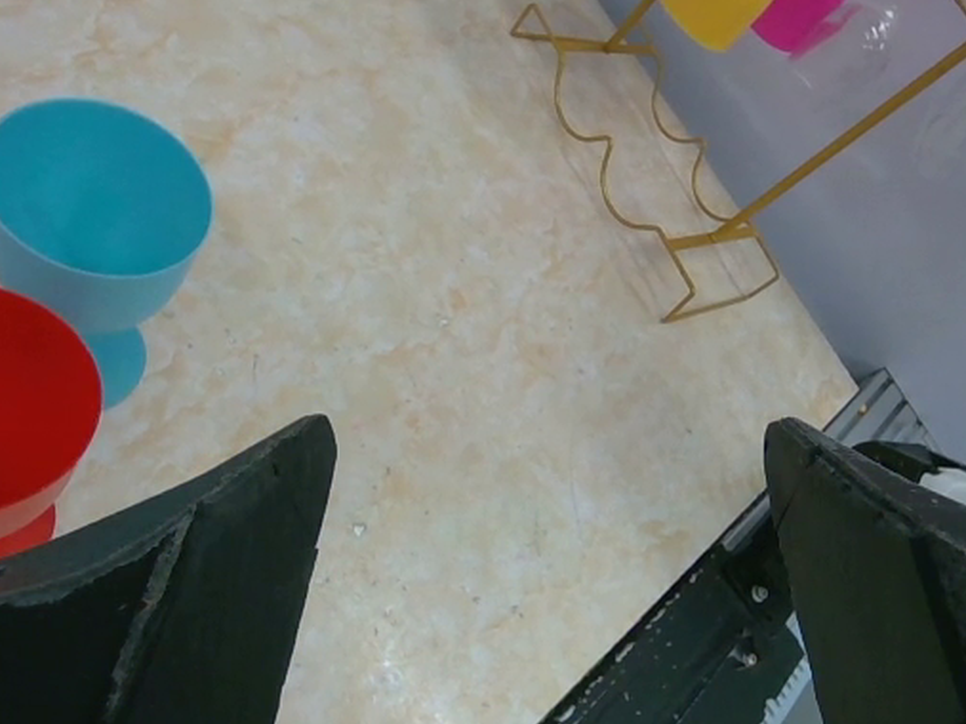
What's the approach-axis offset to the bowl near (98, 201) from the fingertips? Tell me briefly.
About 18.7 centimetres along the axis.

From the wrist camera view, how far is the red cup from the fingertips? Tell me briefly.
Roughly 24.3 centimetres.

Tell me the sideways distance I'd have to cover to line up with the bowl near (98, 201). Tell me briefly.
About 21.1 centimetres left, I think.

